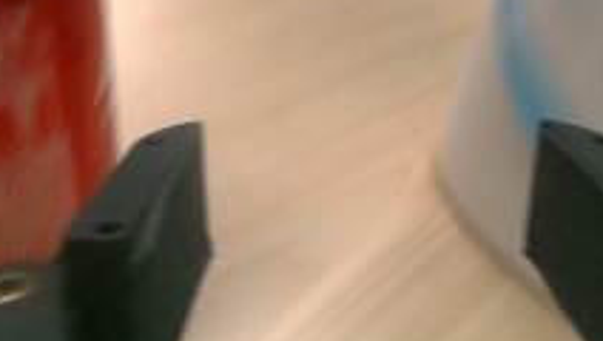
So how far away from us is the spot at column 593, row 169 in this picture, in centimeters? About 8.4cm.
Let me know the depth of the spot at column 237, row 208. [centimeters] About 26.0cm.
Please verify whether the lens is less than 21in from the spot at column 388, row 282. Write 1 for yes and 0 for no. 1
